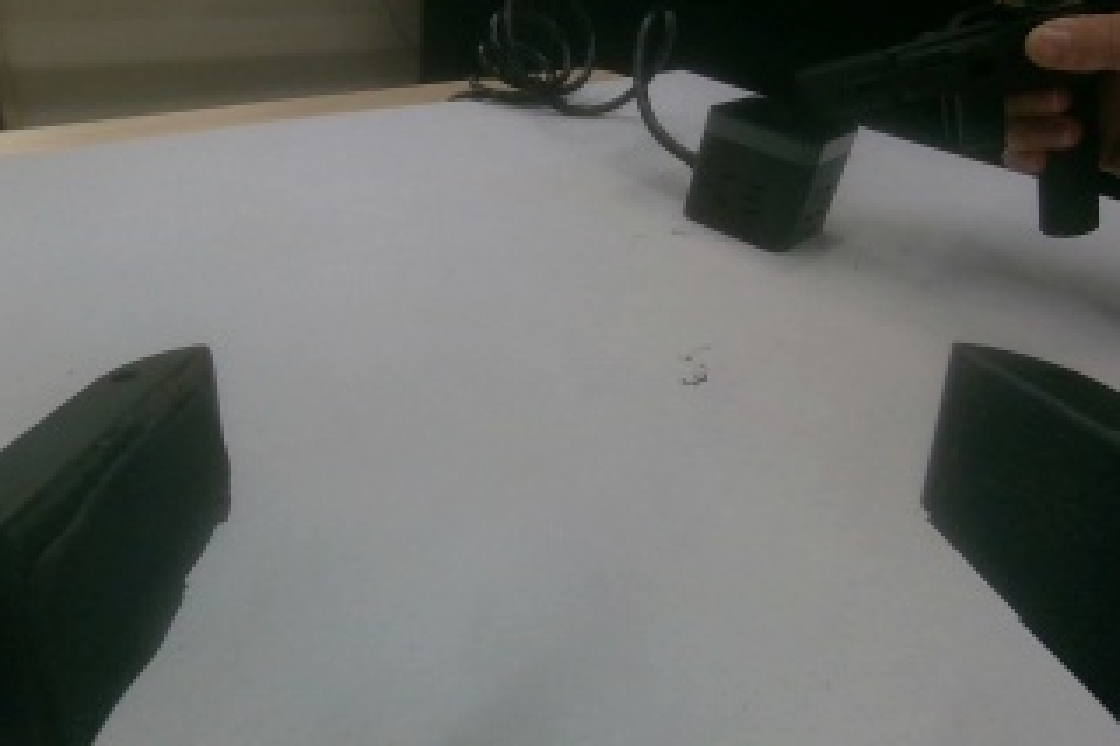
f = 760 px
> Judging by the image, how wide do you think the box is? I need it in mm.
72 millimeters
